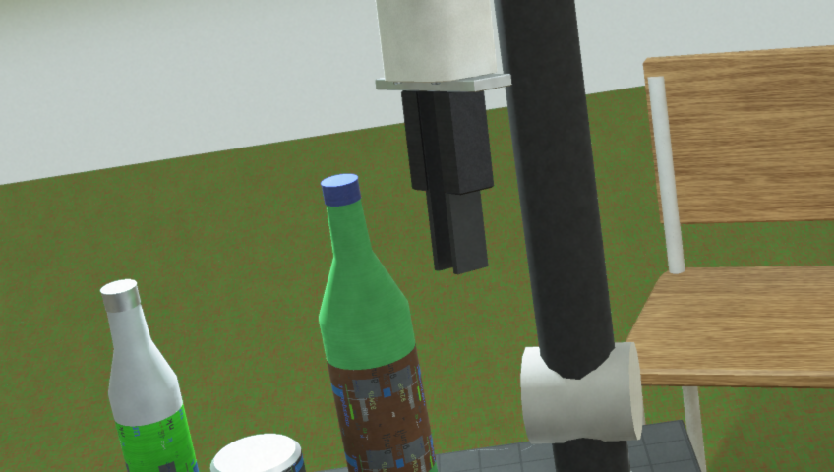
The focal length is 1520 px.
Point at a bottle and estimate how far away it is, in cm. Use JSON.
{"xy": [144, 390], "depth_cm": 128.0}
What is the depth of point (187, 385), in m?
3.73
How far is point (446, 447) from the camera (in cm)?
320.5
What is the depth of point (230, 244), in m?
4.69
